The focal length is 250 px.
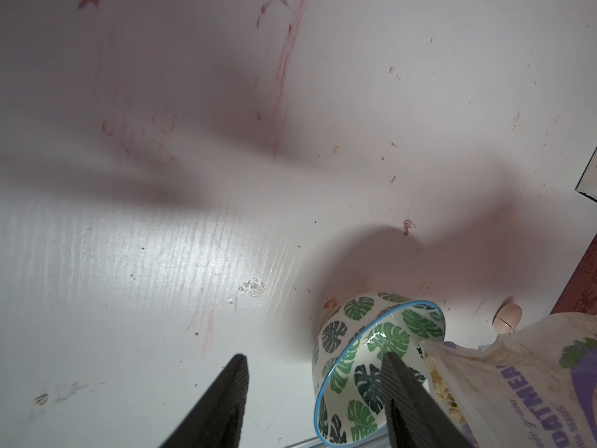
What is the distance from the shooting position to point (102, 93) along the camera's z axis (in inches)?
4.28

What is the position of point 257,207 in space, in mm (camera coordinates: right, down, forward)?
(-24, -9, 154)

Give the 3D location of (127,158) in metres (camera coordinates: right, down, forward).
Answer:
(-0.077, -0.028, 0.120)

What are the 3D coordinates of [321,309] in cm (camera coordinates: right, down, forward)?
(1.9, 6.6, 20.6)

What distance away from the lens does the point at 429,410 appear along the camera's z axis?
0.064 meters

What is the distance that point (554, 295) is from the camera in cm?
48.5

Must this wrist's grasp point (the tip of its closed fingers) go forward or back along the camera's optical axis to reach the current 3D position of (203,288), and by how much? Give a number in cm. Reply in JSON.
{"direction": "forward", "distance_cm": 6.2}

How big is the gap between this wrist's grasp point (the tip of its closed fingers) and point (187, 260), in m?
0.092

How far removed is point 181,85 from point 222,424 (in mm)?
125

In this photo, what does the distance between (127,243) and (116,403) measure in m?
0.100

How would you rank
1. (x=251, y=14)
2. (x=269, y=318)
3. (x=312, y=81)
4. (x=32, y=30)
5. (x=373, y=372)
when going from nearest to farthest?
(x=32, y=30) → (x=251, y=14) → (x=312, y=81) → (x=269, y=318) → (x=373, y=372)

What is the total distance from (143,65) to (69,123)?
0.121ft

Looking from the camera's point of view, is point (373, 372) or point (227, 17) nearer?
point (227, 17)

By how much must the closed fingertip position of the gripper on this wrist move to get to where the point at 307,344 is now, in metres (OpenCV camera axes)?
(0.002, 0.046, 0.119)

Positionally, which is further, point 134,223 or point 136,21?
point 134,223

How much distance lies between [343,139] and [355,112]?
0.018 metres

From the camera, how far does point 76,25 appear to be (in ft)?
0.325

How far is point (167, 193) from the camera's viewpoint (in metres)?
0.131

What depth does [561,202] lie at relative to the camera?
1.129 feet

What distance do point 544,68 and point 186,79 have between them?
0.315m

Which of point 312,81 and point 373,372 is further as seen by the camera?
point 373,372

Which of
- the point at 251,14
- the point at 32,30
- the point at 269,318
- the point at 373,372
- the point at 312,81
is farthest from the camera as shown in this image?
the point at 373,372

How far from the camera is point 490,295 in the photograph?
0.346 m

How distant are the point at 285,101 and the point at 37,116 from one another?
10.3 centimetres

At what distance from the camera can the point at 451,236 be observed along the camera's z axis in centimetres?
25.2

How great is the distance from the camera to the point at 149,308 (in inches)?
5.83

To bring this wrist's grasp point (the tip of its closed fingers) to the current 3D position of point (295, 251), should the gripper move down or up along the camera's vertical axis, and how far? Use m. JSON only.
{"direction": "up", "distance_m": 0.032}
